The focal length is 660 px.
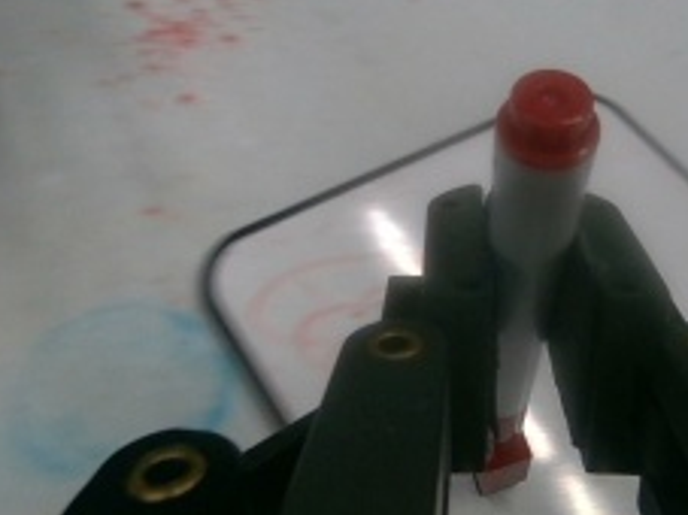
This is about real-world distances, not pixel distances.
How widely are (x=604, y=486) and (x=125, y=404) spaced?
0.386 feet

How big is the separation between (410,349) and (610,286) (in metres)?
0.025

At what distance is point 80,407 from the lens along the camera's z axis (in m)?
0.169

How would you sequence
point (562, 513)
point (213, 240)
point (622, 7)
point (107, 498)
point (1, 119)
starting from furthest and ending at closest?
point (622, 7)
point (1, 119)
point (213, 240)
point (562, 513)
point (107, 498)

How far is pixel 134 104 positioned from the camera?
221 mm

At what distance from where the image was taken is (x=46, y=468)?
162 millimetres

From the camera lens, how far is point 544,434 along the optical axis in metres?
0.164

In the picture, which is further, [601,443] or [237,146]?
[237,146]

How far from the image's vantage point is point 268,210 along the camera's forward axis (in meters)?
0.202

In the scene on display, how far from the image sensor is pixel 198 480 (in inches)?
2.45

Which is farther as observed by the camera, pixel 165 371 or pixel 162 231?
pixel 162 231

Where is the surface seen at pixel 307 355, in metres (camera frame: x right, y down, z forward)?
(-0.008, 0.025, 0.174)

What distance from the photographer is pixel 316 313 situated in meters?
0.180

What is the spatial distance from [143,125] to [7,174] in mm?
39

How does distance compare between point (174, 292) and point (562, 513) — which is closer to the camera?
point (562, 513)

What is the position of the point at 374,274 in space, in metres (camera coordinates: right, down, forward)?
(0.009, 0.005, 0.187)

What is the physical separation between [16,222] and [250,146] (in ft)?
0.217

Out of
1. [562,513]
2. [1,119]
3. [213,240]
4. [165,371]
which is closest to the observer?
[562,513]

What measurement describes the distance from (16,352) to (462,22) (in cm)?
18.8

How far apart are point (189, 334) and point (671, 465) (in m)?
0.135

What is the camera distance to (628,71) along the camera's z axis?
247 millimetres

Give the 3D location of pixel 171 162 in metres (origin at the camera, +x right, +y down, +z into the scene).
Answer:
(-0.051, -0.029, 0.210)

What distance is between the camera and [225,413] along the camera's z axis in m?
0.169
